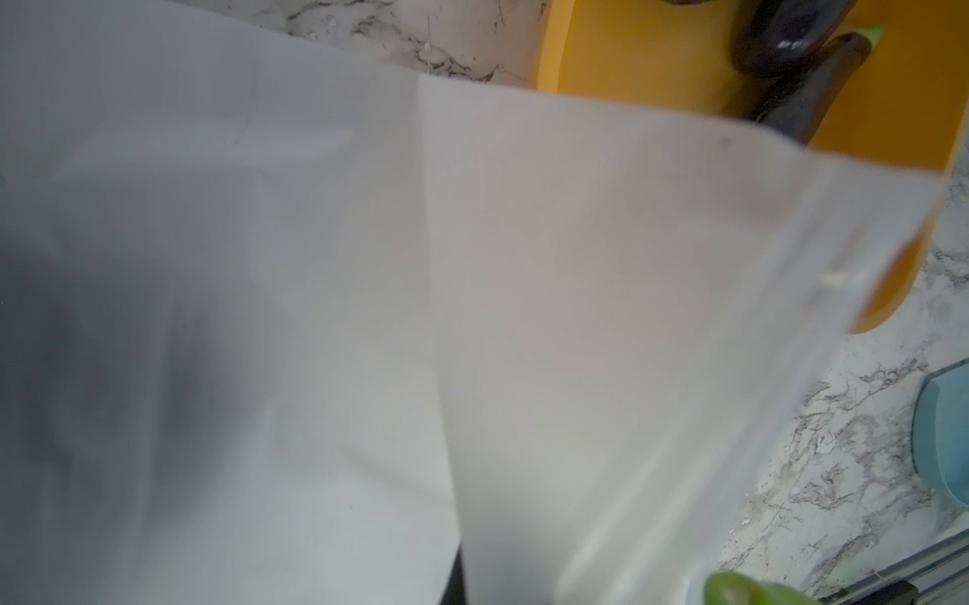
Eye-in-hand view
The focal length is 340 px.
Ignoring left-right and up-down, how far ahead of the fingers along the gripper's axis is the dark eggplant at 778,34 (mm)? ~182 mm.
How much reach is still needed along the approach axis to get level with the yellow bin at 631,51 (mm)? ~185 mm.
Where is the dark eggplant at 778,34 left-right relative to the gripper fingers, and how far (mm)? 169 mm to the right.
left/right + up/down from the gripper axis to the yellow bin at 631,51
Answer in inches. 3.4 in to the right / 4.9 in up.
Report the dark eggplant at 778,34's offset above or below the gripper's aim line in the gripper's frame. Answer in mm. 133 mm up.
